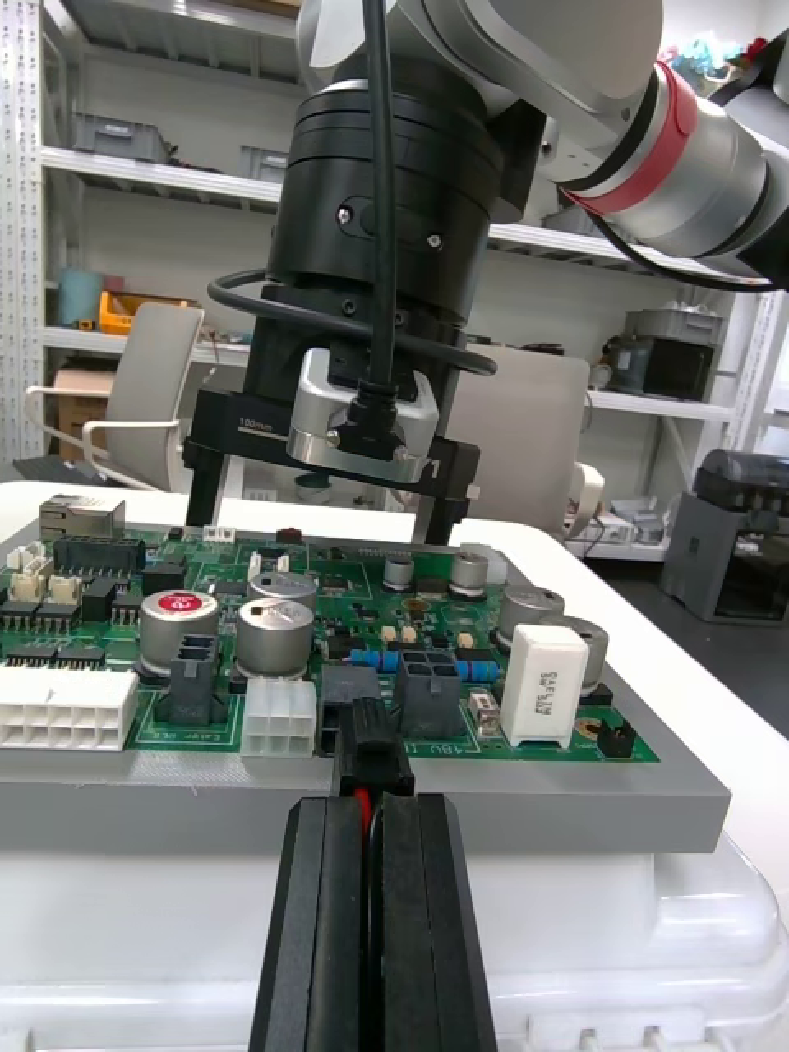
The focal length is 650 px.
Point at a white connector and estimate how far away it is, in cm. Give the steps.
Location: (278, 715)
Endpoints: (243, 715), (315, 718)
Apparent size = sqrt((315 - 243)**2 + (718 - 715)**2) = 72 px
Actual size ~ 1.4 cm
Depth = focal length * actual size / apparent size = 650 * 1.4 / 72 = 12.6 cm
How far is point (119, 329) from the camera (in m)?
2.288
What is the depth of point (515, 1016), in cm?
13.6
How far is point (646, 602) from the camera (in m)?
2.640
